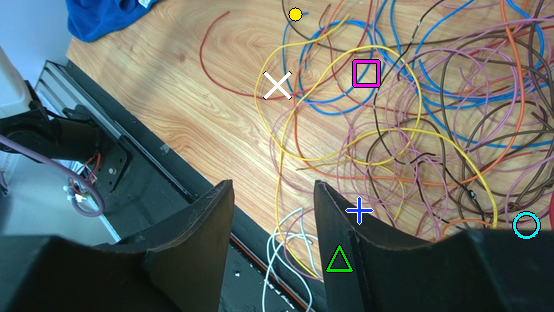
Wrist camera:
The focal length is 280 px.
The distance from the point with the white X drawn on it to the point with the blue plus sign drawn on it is 23.8 centimeters.
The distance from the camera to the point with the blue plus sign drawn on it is 9.9 centimeters.
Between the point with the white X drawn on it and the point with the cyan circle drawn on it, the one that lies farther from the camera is the point with the white X drawn on it.
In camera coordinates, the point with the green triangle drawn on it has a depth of 8.6 centimeters.
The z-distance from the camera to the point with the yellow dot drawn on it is 31.3 centimeters.
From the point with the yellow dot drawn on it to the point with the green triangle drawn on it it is 29.6 centimeters.
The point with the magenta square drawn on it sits 26.5 centimeters from the camera.
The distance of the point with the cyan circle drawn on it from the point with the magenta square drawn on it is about 17.1 centimeters.
